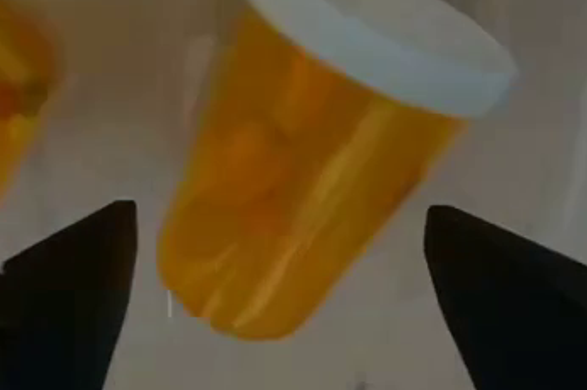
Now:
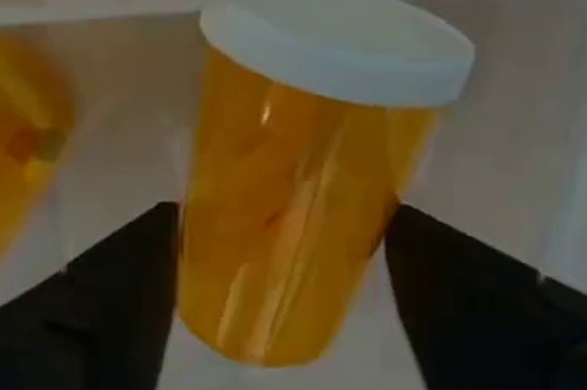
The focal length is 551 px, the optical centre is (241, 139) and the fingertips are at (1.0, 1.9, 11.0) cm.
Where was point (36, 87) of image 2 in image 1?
[12, 38]
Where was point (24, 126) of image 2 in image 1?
[2, 83]
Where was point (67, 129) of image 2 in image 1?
[49, 85]
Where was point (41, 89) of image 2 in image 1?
[18, 40]
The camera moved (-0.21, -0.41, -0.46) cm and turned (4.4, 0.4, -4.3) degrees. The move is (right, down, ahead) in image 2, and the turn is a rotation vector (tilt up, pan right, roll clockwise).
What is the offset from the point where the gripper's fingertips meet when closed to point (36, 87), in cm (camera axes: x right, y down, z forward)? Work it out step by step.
Match in image 1: (12, 38)
Lens distortion: small
Without the rotation = (12, 38) rotated by (-4.4, -0.4, 4.3) degrees = (17, 64)
Parallax in y = 64 - 87 = -23 px
Pixels from centre = 64 - 139 = -75 px
Depth = (focal length * move down - pixels from centre * move ahead) / parallax = (551 * (-0.41) - (-75) * (-0.46)) / (-23) = (-225.91 - 34.5) / (-23) = -260.41 / (-23) = 11.3 cm
Right of the camera = (x - centre x) * depth / focal length = (36 - 241) * 11.3 / 551 = -4.2 cm
Down from the camera = (y - centre y) * depth / focal length = (87 - 139) * 11.3 / 551 = -1.1 cm
From the fingertips = (right, down, depth) - fingertips = (-4.2, -1.1, 11.3) - (1.0, 1.9, 11.0) = (-5.2, -3.0, 0.3) cm
Is that point where the fingertips would close? no
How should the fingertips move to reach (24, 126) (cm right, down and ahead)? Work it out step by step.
Match in image 1: (2, 83)
Lens distortion: small
Without the rotation = (2, 83) rotated by (-4.4, -0.4, 4.3) degrees = (2, 108)
Parallax in x = 2 - 24 = -22 px
Pixels from centre = 2 - 241 = -239 px
Depth = (focal length * move right - pixels from centre * move ahead) / parallax = (551 * (-0.21) - (-239) * (-0.46)) / (-22) = (-115.71 - 109.94) / (-22) = -225.65 / (-22) = 10.3 cm
Right of the camera = (x - centre x) * depth / focal length = (24 - 241) * 10.3 / 551 = -4.1 cm
Down from the camera = (y - centre y) * depth / focal length = (126 - 139) * 10.3 / 551 = -0.2 cm
From the fingertips = (right, down, depth) - fingertips = (-4.1, -0.2, 10.3) - (1.0, 1.9, 11.0) = (-5.1, -2.1, -0.7) cm
Is that point where the fingertips would close? no
